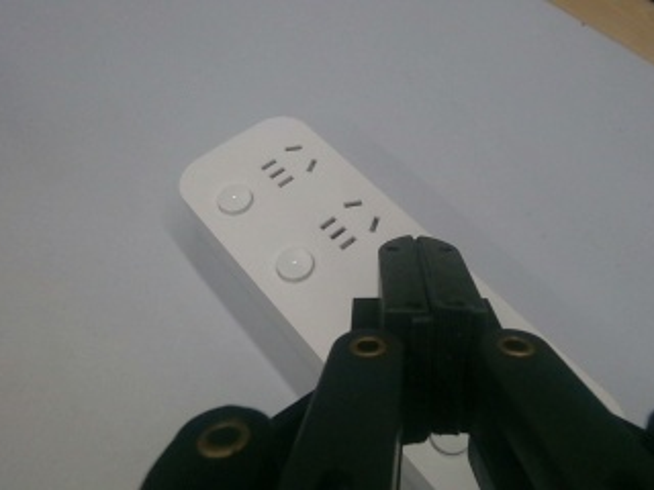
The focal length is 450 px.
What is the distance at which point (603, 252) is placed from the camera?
0.679ft

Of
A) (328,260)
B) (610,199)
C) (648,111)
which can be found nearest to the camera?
(328,260)

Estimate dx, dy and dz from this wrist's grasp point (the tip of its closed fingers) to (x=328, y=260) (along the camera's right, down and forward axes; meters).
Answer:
(-0.018, 0.000, 0.067)

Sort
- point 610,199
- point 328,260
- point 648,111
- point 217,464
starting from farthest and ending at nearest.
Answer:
point 648,111
point 610,199
point 328,260
point 217,464

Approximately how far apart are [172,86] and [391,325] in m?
0.25

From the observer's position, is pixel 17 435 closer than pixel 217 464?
No

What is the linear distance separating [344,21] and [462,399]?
29.4 cm

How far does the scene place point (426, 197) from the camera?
22.9cm

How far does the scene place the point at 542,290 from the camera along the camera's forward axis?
199 millimetres

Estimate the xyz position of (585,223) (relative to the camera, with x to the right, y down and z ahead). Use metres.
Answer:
(0.132, -0.011, 0.215)

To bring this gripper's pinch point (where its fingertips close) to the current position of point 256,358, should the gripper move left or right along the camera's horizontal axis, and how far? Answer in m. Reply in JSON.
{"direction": "left", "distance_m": 0.049}

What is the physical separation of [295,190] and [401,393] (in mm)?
144

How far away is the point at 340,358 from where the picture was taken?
0.07 metres

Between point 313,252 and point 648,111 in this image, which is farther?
point 648,111

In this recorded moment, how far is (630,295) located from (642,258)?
0.02 meters

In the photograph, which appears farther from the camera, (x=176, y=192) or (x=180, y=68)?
(x=180, y=68)

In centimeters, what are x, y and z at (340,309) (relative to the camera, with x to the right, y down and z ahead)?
(0.5, 2.4, 16.7)

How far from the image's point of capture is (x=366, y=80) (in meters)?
0.27

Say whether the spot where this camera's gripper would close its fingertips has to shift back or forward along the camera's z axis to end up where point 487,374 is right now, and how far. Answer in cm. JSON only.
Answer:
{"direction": "back", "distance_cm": 4.6}

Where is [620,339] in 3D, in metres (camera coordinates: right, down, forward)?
(0.130, 0.042, 0.185)

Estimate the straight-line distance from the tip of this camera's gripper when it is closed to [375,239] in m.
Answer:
0.07

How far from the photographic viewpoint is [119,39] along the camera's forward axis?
0.30 metres

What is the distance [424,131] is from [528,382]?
0.21m

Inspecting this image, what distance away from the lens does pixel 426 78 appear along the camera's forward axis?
27.3cm

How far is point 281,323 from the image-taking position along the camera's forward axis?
18.0 cm

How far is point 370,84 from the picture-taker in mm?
273

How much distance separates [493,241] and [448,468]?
0.11 meters
